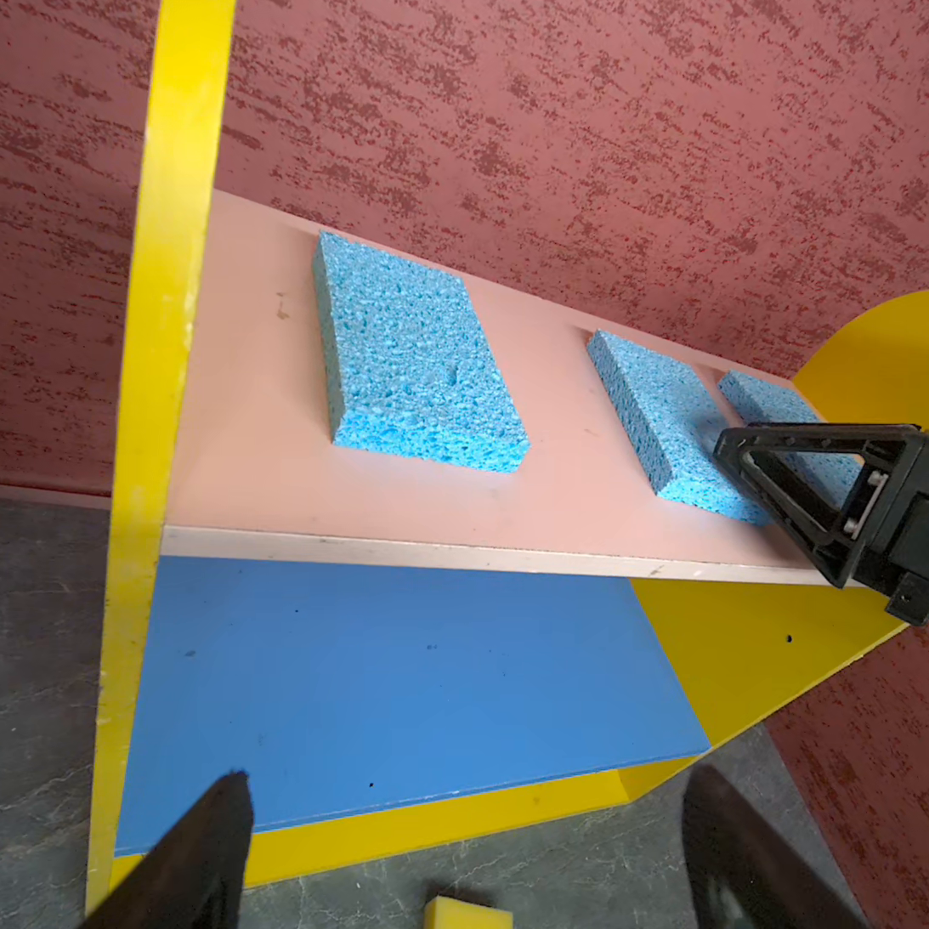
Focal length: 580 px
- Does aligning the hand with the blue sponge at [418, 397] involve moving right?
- no
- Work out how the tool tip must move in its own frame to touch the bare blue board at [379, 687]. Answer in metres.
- left: 0.066 metres, down: 0.248 metres and forward: 0.262 metres
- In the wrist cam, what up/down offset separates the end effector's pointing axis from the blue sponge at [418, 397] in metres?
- up: 0.015 metres
